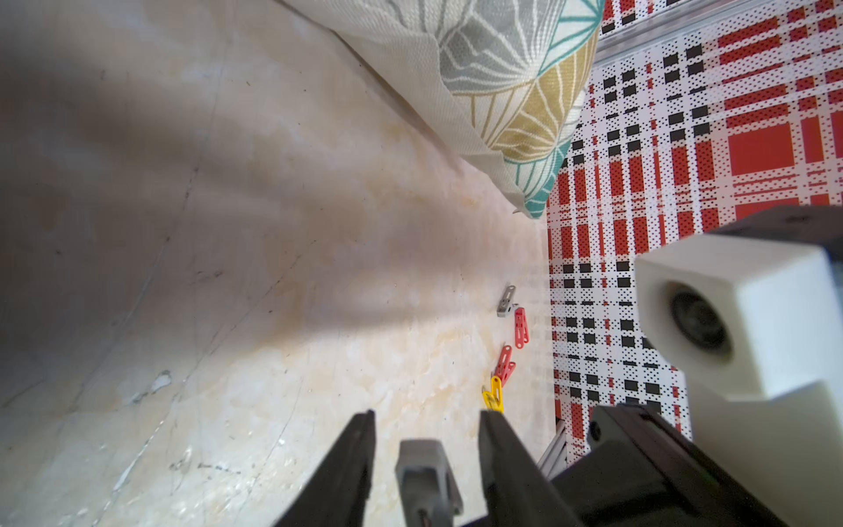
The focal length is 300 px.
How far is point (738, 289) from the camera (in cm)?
6.1
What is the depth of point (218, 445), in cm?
14.1
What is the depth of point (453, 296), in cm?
31.5
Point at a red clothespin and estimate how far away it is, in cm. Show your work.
Position in the image: (522, 335)
Edges: (521, 307), (522, 347)
Size in pixels = sqrt((522 - 521)**2 + (347 - 307)**2) = 40 px
True size ~ 5.7 cm
Depth = focal length * true size / size in pixels = 300 * 5.7 / 40 = 42.8 cm
